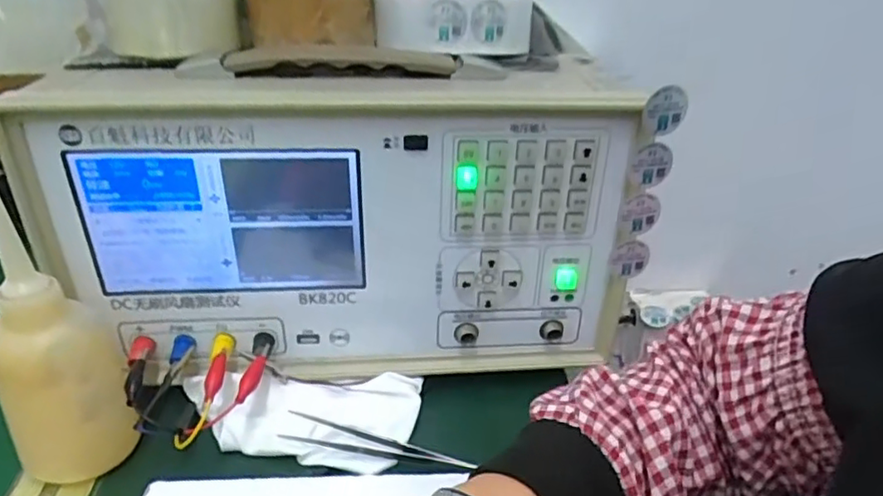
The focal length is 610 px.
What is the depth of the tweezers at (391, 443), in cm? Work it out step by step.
Opposite edges: (289, 412), (476, 467)
True size across the view ≈ 11.7 cm
Apparent size = √((476 - 289)² + (467 - 412)²) = 195 px
Depth = focal length × true size / apparent size = 610 × 11.7 / 195 = 36.6 cm
